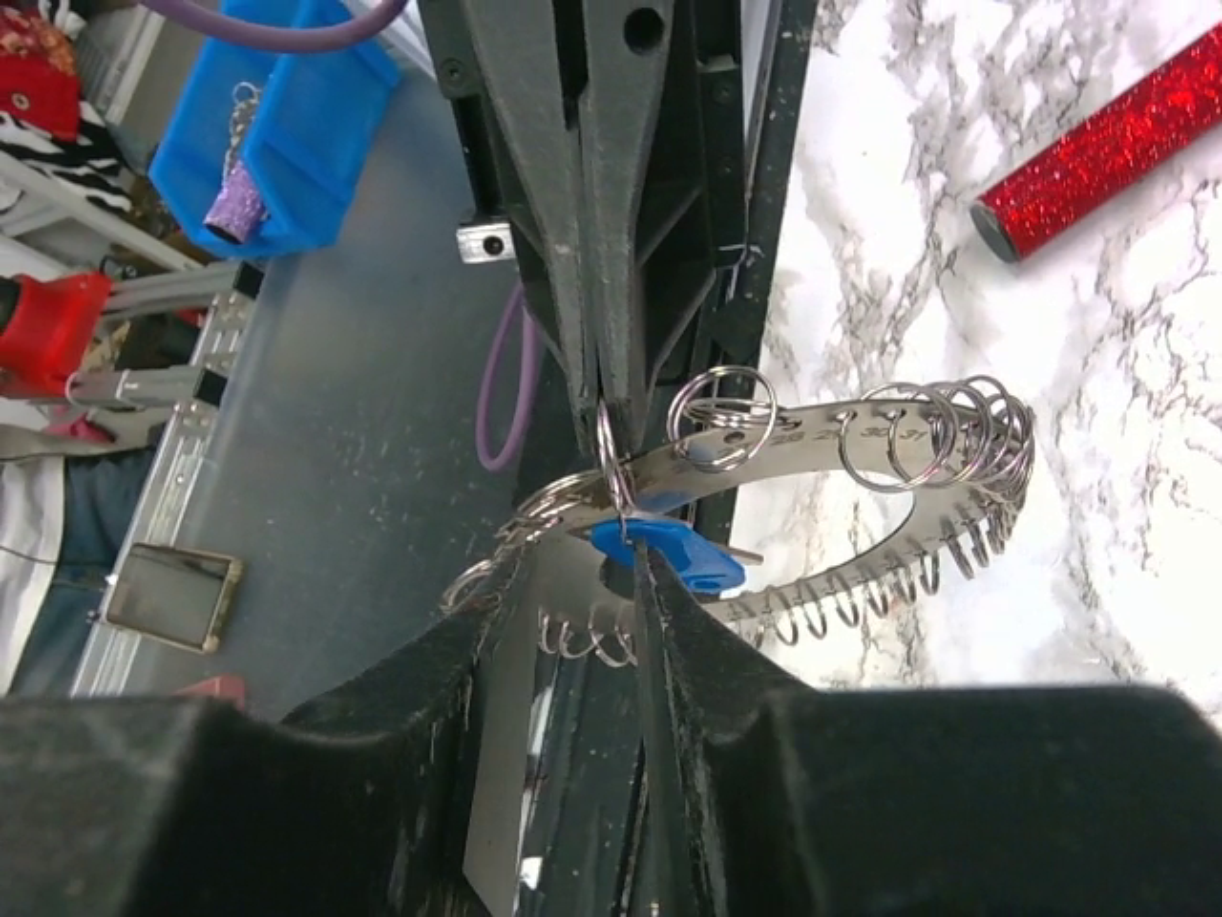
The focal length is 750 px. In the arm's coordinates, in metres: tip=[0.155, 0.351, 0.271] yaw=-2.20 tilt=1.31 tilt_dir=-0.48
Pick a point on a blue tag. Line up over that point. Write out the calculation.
Blue tag: at (673, 539)
Spot straight below the gripper: (855, 685)
Offset right in the image ≈ 0.014 m (measured in the arm's xy plane; from this camera angle, the point appears left of the landing spot)
Offset up in the image ≈ 0.006 m
Image right, in the arm's axes = (cos(yaw), sin(yaw)) = (cos(-2.20), sin(-2.20)) = (-0.589, -0.808)
Image up, in the arm's axes = (-sin(yaw), cos(yaw)) = (0.808, -0.589)
Move = offset right × image right + offset up × image up = 0.014 × (-0.589, -0.808) + 0.006 × (0.808, -0.589) = (-0.003, -0.015) m
Goal = tip + move = (0.155, 0.351) + (-0.003, -0.015) = (0.152, 0.336) m
Length of the move = √((-0.003)² + (-0.015)²) = 0.015 m
Lined up before moving (within 0.02 m)? 0.015 < 0.02, so yes
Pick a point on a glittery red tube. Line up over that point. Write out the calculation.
Glittery red tube: at (1173, 106)
Spot straight below the gripper: (855, 685)
Offset right in the image ≈ 0.183 m
Offset up in the image ≈ 0.241 m
Image right, in the arm's axes = (cos(yaw), sin(yaw)) = (cos(-2.20), sin(-2.20)) = (-0.589, -0.808)
Image up, in the arm's axes = (-sin(yaw), cos(yaw)) = (0.808, -0.589)
Move = offset right × image right + offset up × image up = 0.183 × (-0.589, -0.808) + 0.241 × (0.808, -0.589) = (0.087, -0.290) m
Goal = tip + move = (0.155, 0.351) + (0.087, -0.290) = (0.242, 0.061) m
Length of the move = √(0.087² + (-0.290)²) = 0.303 m
Lined up before moving (within 0.02 m)? 0.303 ≥ 0.02, so no
